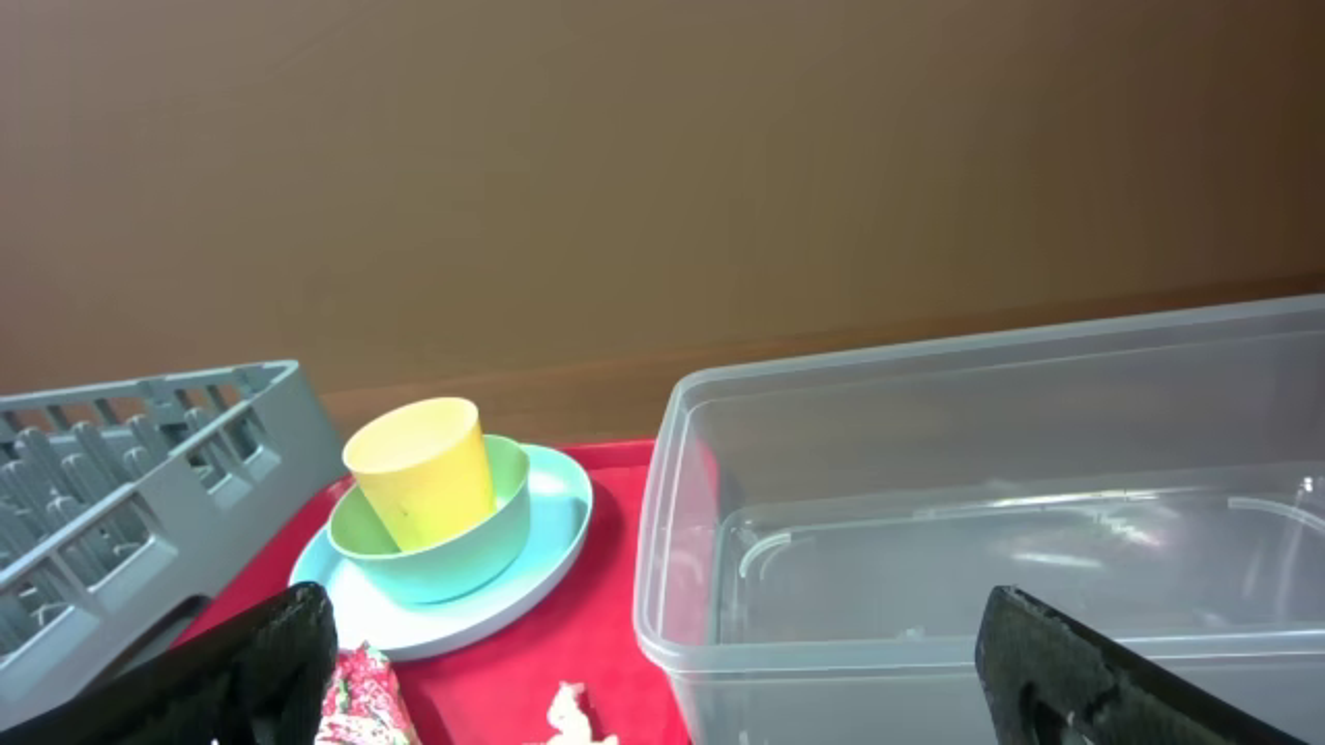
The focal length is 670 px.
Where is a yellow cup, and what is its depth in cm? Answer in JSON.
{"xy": [417, 456], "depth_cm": 35.4}
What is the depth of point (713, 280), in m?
0.604
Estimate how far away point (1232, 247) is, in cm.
53.5
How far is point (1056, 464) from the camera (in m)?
0.345
